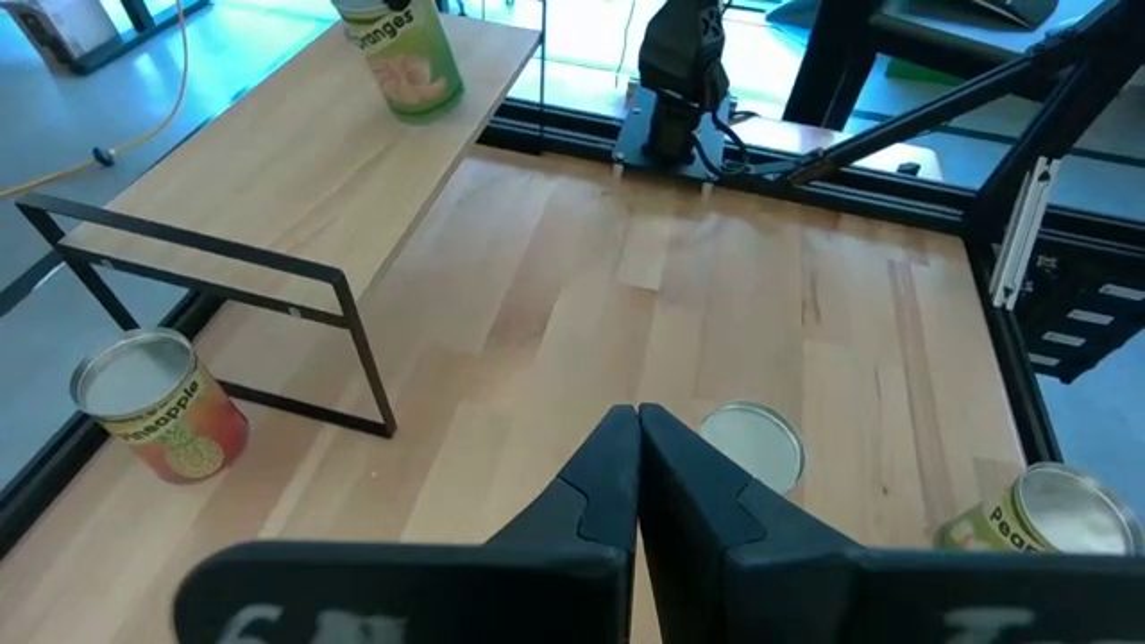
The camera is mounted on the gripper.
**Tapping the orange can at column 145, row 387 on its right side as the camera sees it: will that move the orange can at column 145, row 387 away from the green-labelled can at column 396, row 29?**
yes

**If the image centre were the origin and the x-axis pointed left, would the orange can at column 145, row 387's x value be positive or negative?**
positive

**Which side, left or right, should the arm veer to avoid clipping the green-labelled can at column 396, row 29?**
right

